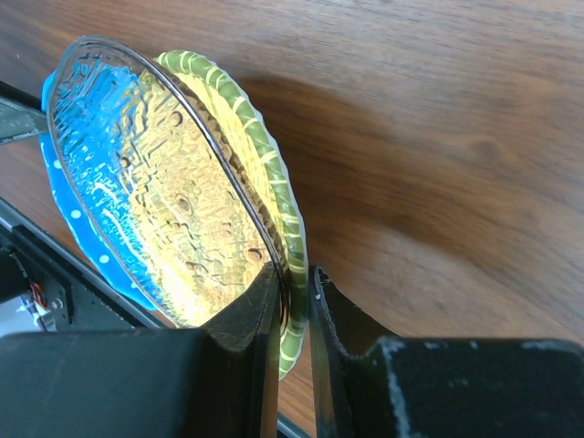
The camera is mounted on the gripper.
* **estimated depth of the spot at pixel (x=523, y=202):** 15 centimeters
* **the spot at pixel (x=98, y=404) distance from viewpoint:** 3 centimeters
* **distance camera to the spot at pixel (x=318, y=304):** 10 centimeters
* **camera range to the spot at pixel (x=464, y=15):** 14 centimeters
